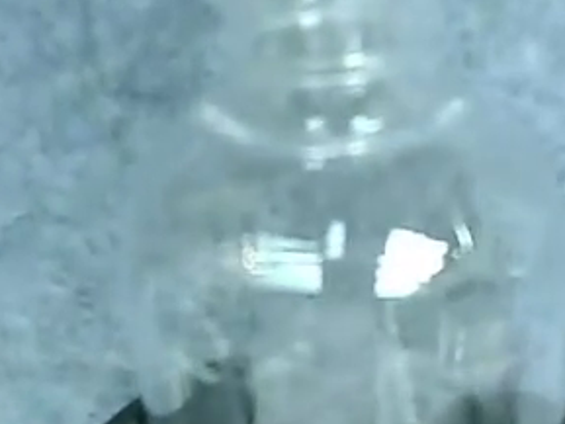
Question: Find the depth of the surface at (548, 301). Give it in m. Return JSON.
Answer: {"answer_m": 0.099}

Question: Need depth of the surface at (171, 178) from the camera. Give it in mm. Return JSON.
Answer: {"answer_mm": 101}

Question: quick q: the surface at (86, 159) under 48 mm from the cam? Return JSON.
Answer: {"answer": false}

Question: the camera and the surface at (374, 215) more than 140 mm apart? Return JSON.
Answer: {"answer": false}

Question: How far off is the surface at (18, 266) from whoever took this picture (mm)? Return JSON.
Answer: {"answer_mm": 113}

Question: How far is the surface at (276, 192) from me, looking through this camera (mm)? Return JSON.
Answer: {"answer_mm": 97}

